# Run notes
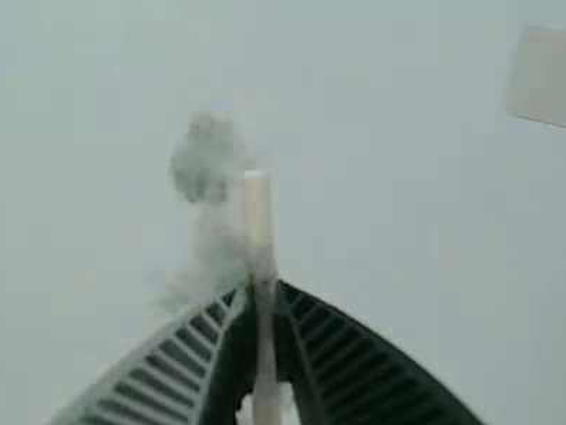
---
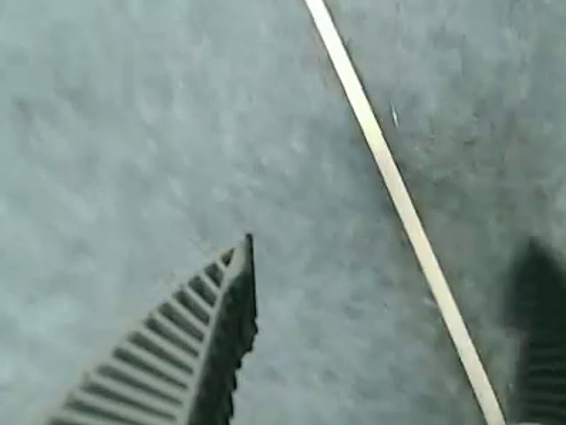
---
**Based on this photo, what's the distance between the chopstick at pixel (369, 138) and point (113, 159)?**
8.6 centimetres.

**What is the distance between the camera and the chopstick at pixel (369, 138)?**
22.0 centimetres.

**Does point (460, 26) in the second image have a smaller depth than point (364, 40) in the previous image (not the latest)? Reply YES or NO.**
YES.

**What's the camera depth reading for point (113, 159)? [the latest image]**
21.3 centimetres.

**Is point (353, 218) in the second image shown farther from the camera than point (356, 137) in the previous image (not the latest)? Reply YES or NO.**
NO.

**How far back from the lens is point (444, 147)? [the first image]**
32.9 centimetres.

